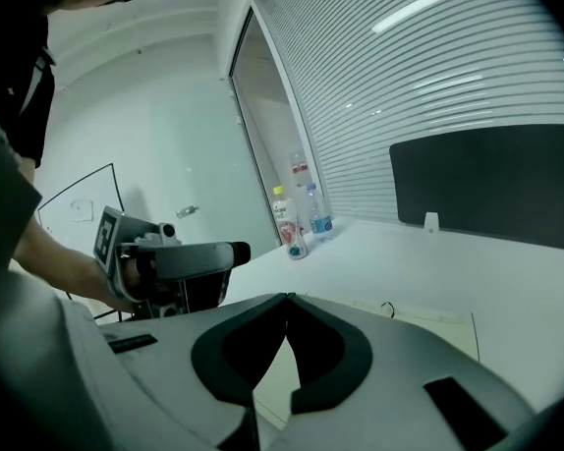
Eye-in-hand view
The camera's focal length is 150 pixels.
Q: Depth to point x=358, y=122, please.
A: 41 centimeters
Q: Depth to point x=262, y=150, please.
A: 162 centimeters
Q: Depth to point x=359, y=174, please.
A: 49 centimeters
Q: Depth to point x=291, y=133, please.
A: 177 centimeters
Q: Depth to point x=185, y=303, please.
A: 15 centimeters
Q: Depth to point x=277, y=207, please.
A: 39 centimeters
